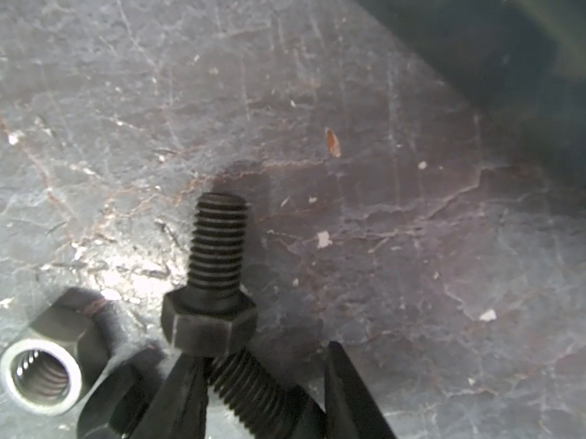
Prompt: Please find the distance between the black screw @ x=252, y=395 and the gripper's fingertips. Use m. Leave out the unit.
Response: 0.01

